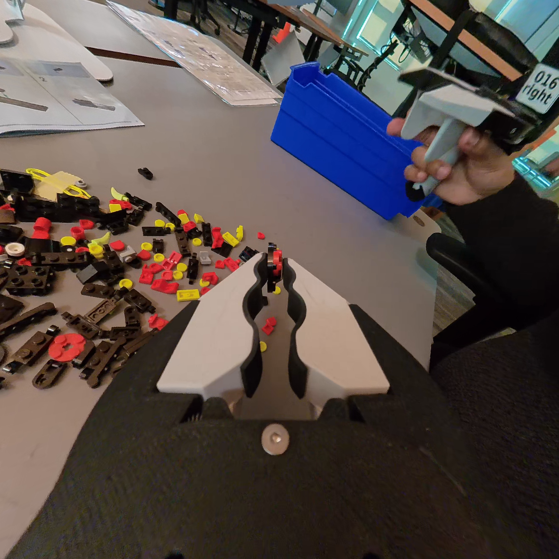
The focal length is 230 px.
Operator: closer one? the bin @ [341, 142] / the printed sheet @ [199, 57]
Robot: The bin.
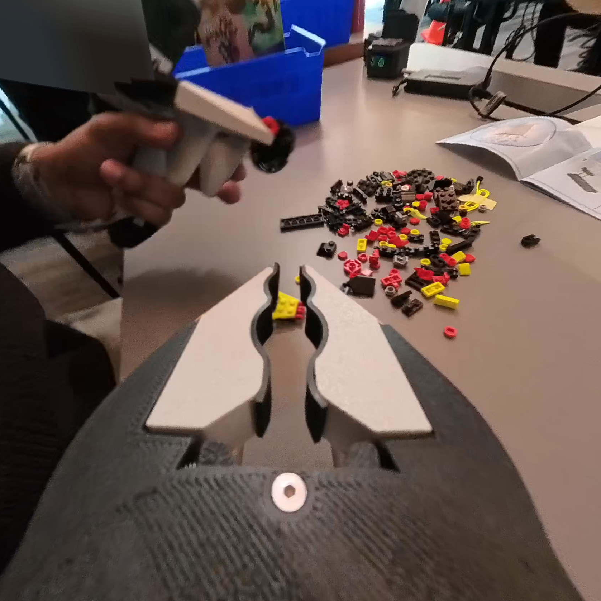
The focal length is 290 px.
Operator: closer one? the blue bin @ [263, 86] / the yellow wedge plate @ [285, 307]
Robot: The yellow wedge plate.
